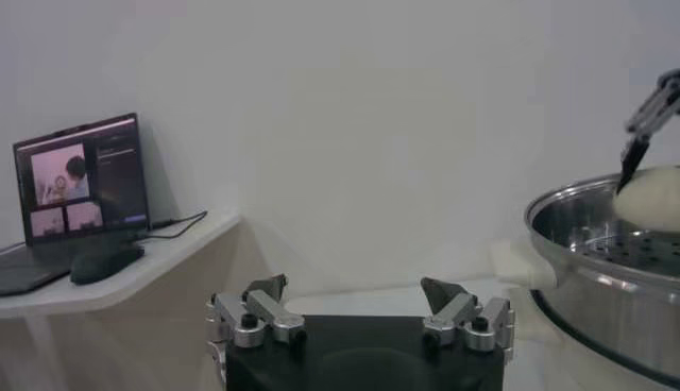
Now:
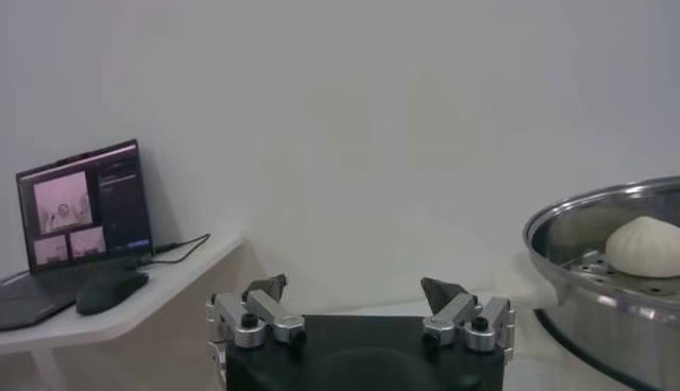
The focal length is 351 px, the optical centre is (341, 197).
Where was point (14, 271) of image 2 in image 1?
[11, 242]
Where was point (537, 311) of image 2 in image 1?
[533, 292]
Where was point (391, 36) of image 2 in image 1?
[398, 14]
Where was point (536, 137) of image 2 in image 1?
[541, 124]
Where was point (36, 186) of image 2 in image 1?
[33, 157]
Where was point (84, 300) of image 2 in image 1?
[79, 270]
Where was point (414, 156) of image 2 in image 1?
[417, 139]
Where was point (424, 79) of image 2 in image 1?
[430, 60]
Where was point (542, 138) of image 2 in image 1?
[547, 125]
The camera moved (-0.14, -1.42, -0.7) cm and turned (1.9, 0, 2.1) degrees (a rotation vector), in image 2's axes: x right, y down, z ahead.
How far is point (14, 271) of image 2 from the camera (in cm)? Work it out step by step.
In image 1: (11, 242)
Lens distortion: small
With the camera's turn undone = (11, 242) rotated by (-1.9, 0, -2.1) degrees = (11, 266)
Disparity in y = 266 - 271 = -5 px, too small to triangulate
Depth ~ 91.5 cm
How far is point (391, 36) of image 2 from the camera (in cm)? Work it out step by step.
In image 1: (398, 14)
Lens distortion: small
With the camera's turn undone = (398, 14) rotated by (-1.9, 0, -2.1) degrees = (391, 27)
Disparity in y = 27 - 36 = -9 px, too small to triangulate
Depth ~ 63.8 cm
